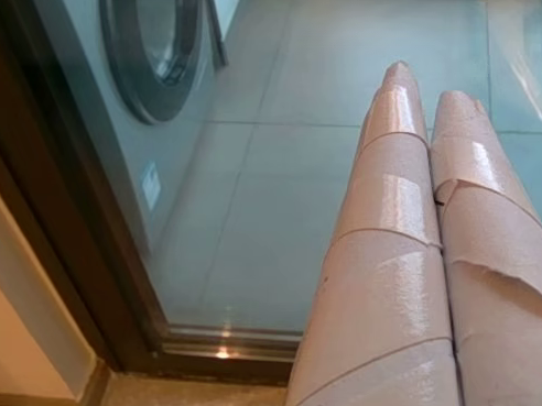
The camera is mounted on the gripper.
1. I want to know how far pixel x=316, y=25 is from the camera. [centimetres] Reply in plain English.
From the viewpoint of this photo, pixel x=316, y=25 is 80.8 cm away.
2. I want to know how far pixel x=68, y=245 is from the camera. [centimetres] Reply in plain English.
From the viewpoint of this photo, pixel x=68, y=245 is 113.6 cm away.
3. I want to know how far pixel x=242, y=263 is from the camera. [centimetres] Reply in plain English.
From the viewpoint of this photo, pixel x=242, y=263 is 117.5 cm away.
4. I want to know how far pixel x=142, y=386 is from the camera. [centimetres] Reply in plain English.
From the viewpoint of this photo, pixel x=142, y=386 is 140.5 cm away.
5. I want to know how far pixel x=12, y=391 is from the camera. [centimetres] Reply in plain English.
From the viewpoint of this photo, pixel x=12, y=391 is 135.5 cm away.
